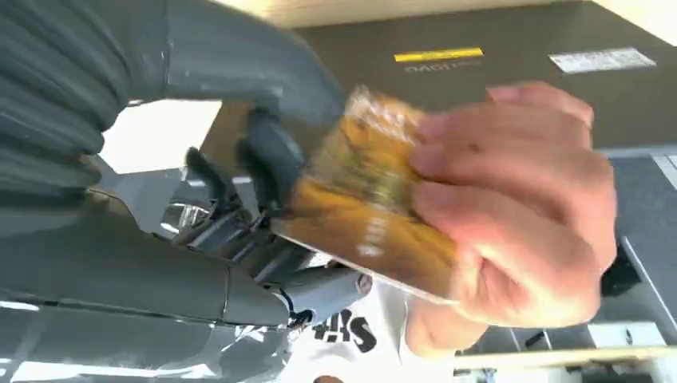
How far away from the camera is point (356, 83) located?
279 mm

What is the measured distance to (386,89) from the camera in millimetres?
267

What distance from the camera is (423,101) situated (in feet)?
0.821

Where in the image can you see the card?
(375, 192)

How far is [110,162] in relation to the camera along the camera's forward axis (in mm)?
563

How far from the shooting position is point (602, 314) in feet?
8.190
